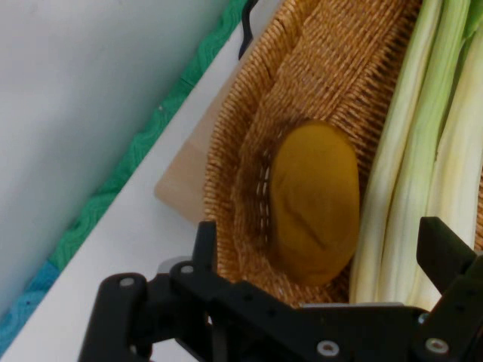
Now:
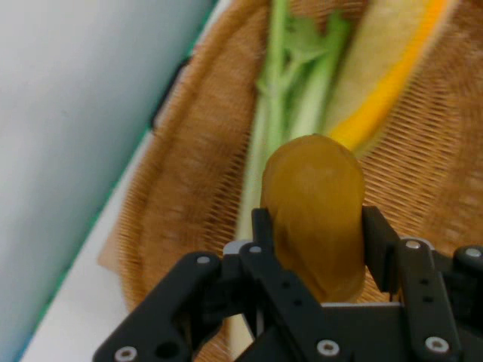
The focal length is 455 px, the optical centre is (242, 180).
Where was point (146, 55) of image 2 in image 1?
out of view
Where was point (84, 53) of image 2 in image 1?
out of view
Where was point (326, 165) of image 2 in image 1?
out of view
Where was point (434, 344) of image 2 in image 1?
on the gripper
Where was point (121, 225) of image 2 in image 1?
[213, 146]
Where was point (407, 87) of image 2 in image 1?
out of view
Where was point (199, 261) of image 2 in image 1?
on the gripper
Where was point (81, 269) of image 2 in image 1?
[130, 198]
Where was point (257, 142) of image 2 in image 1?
[416, 54]
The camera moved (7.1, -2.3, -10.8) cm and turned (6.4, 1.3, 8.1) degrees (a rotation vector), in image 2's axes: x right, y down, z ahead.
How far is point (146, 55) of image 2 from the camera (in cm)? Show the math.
Match in image 1: out of view, so can't triangulate
Depth by eye ≈ 61.7 cm
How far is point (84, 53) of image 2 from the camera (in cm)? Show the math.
Match in image 1: out of view, so can't triangulate
Depth by eye ≈ 52.6 cm
